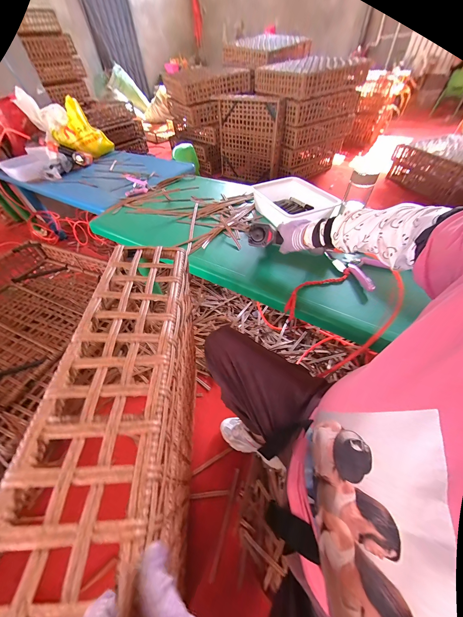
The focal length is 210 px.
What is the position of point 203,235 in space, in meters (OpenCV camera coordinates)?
(-0.092, -0.241, 0.710)

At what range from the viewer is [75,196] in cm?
98.4

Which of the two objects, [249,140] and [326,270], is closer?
[326,270]

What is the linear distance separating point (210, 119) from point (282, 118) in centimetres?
69.6

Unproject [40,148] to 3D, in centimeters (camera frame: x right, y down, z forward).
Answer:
(-106.0, -89.0, 119.3)

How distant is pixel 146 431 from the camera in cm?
22.1

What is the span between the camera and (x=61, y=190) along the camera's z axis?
1.048 meters

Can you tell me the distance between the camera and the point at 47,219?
152.0cm

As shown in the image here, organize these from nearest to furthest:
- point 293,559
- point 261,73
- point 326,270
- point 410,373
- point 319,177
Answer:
1. point 410,373
2. point 293,559
3. point 326,270
4. point 261,73
5. point 319,177

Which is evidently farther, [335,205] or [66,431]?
[335,205]

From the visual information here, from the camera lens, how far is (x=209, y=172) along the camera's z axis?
2.304 m

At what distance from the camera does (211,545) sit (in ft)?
1.963

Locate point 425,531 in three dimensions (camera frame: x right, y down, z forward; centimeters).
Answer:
(12.5, 14.4, 13.9)

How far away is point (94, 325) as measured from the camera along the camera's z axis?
307 mm

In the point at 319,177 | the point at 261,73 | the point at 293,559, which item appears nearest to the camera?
the point at 293,559

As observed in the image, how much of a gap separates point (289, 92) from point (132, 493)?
2.164 m

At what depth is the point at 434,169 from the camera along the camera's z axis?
1743mm

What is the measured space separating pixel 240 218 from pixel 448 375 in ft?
2.384

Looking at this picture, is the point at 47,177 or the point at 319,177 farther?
the point at 319,177

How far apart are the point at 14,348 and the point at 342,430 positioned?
3.789 ft

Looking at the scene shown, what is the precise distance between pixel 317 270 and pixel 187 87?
2.092 metres

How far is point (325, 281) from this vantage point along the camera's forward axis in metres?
0.557

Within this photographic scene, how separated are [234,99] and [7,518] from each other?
247.3cm
